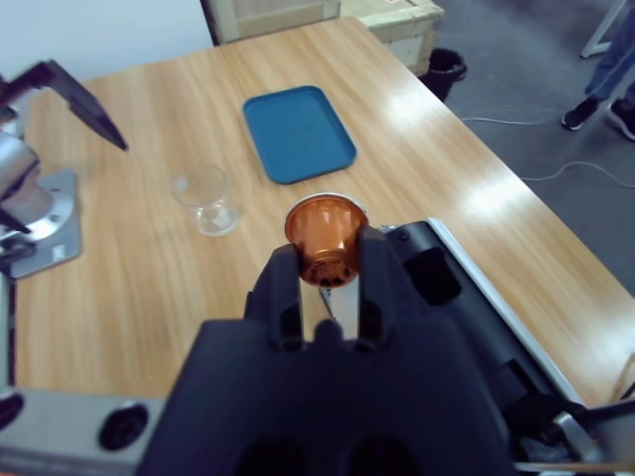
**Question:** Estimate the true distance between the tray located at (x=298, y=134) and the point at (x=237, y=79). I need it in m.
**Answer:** I'd say 0.219 m.

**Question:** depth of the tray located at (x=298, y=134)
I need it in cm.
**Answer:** That's 55.6 cm.

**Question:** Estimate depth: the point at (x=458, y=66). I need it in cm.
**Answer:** 149.9 cm.

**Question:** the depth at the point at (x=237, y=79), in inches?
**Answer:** The point at (x=237, y=79) sits about 25.0 in away.

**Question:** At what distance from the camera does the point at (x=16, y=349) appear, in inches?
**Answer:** 14.7 in, roughly.

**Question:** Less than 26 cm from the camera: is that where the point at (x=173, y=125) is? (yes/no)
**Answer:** No

